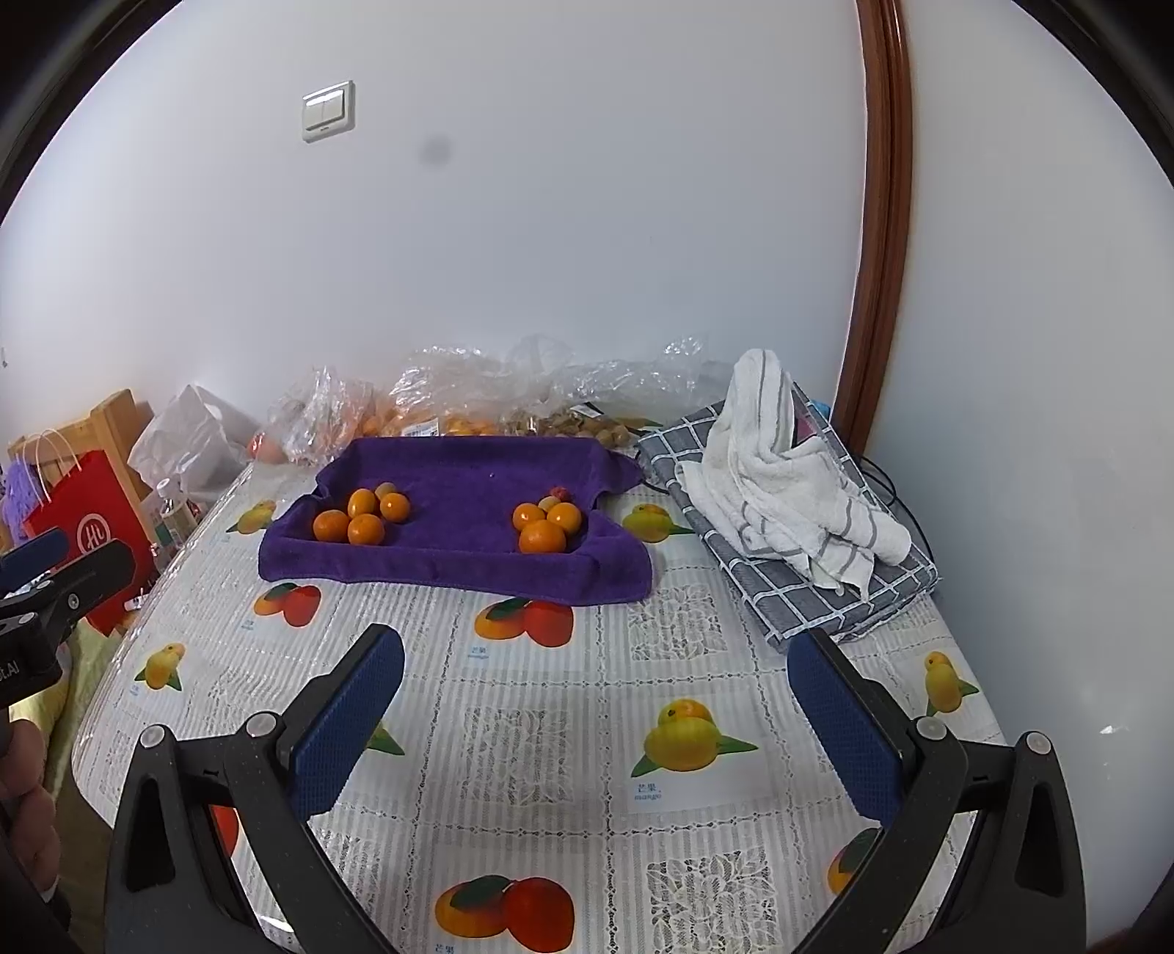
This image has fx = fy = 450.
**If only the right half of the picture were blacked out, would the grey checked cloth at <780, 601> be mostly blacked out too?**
Yes

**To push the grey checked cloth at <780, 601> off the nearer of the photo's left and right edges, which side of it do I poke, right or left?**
Left

